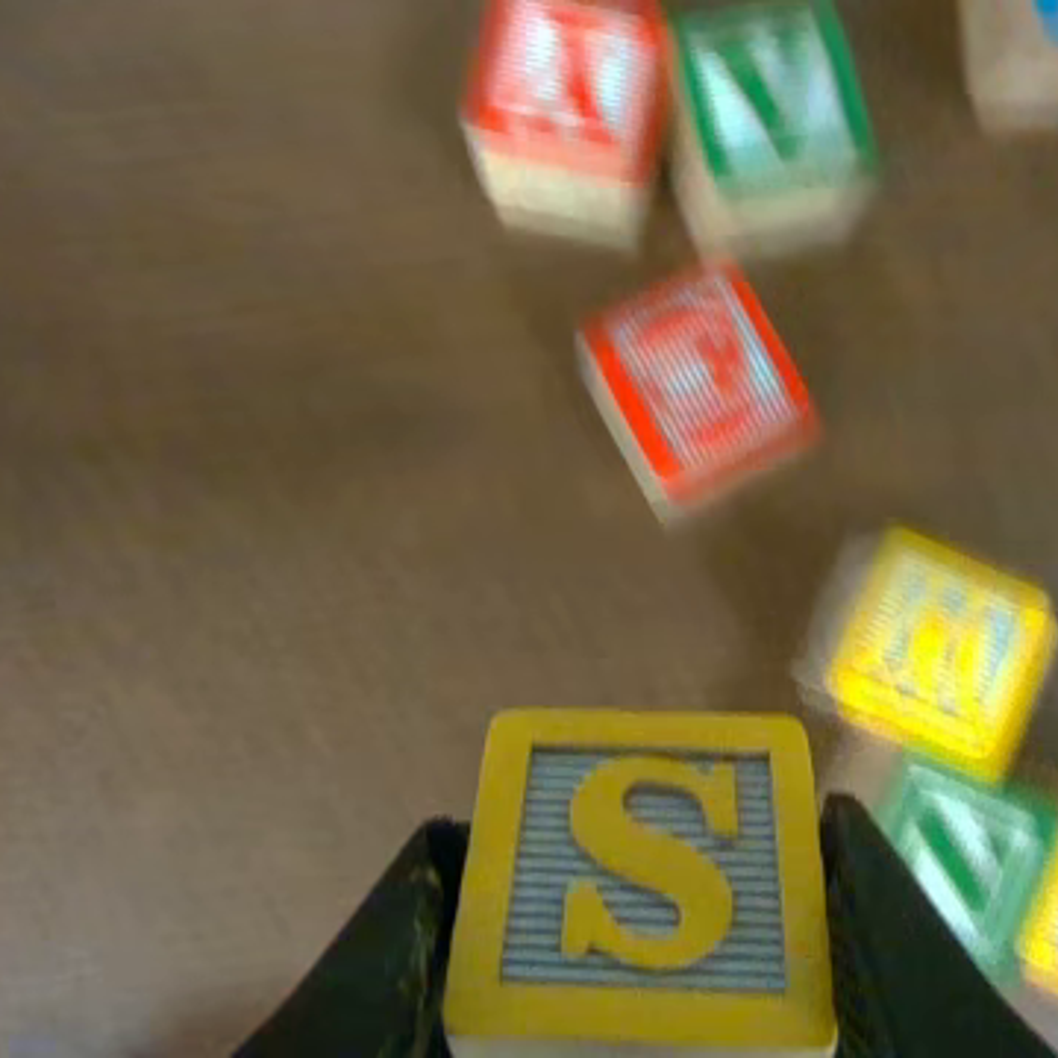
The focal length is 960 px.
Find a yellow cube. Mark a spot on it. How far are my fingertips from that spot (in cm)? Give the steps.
Where the fingertips would meet: pixel (610, 868), depth ~ 9.5 cm
Yellow cube: pixel (950, 630), depth ~ 15.9 cm
Ahead = object depth - fingertip depth = 15.9 - 9.5 = 6.4 cm
Right of the fingertips ~ 5.6 cm
Down from the fingertips ~ -1.7 cm
Straight-line distance = sqrt(ahead**2 + right**2 + down**2) = sqrt(6.4**2 + 5.6**2 + (-1.7)**2) = 8.7 cm
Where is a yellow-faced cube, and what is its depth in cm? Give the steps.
Position in the image: (642, 915)
Edges: (462, 883), (821, 883)
Size in pixels = 821 - 462 = 359 px
True size ~ 3.0 cm
Distance from the camera = focal length * true size / size in pixels = 960 * 3.0 / 359 = 8.0 cm
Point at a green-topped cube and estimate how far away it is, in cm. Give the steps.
Position in the image: (774, 160)
Edges: (681, 138), (865, 117)
Size in pixels = sqrt((865 - 681)**2 + (138 - 117)**2) = 185 px
True size ~ 3.3 cm
Distance from the camera = focal length * true size / size in pixels = 960 * 3.3 / 185 = 17.1 cm
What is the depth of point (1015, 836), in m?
0.156
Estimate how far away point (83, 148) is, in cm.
19.9
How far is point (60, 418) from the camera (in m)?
0.193
